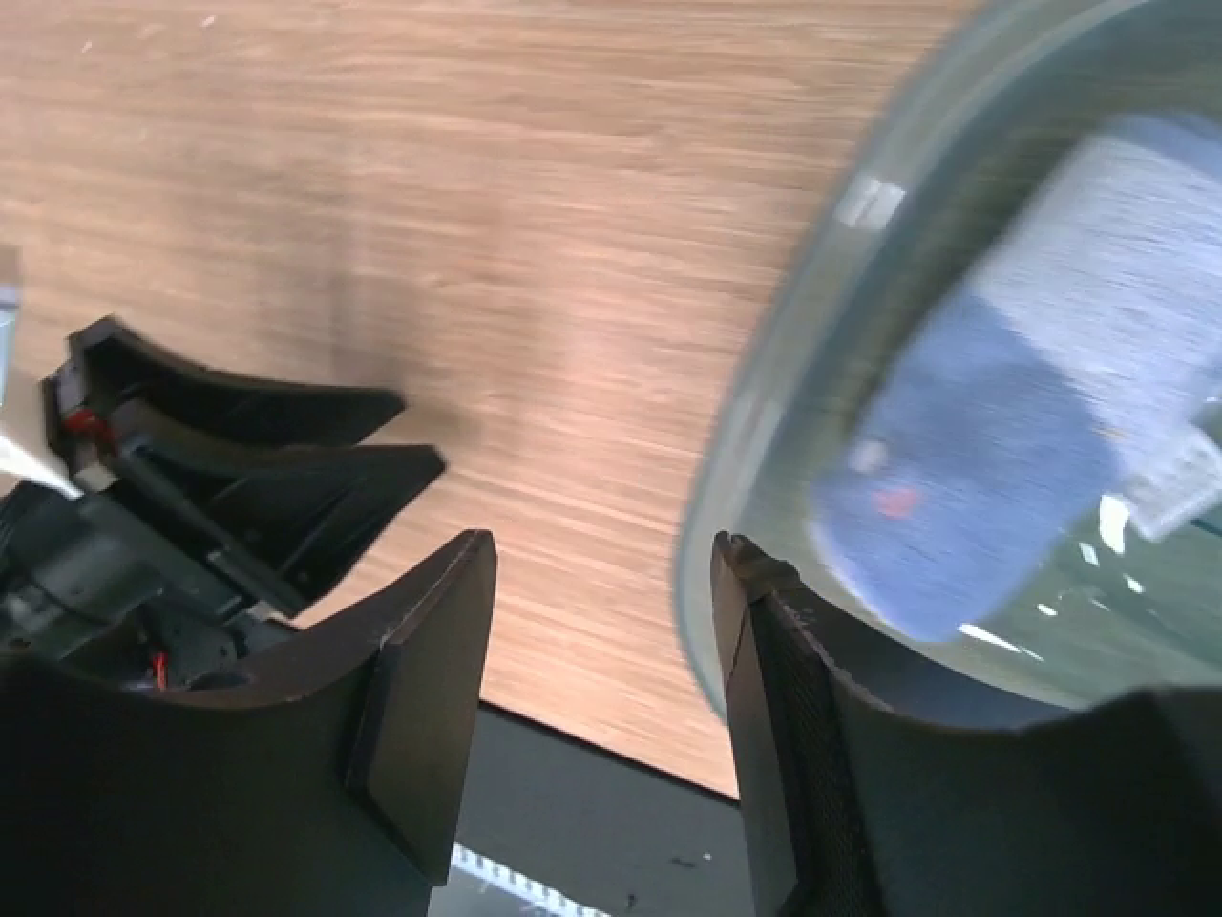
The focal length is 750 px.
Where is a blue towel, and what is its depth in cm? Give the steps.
Pixel: (1054, 377)
Edges: (955, 290), (1151, 463)
Span in the image = sqrt((1151 - 955)**2 + (463 - 290)**2) = 261 px
Real span ~ 6.6 cm
Depth = focal length * real span / span in the image = 750 * 6.6 / 261 = 19.0 cm
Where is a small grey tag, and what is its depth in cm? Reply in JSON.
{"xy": [1177, 488], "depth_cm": 22.6}
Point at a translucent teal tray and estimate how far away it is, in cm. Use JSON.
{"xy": [1114, 619], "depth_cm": 26.0}
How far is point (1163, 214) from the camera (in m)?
0.171
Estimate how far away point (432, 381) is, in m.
0.340
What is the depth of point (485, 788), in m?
0.415
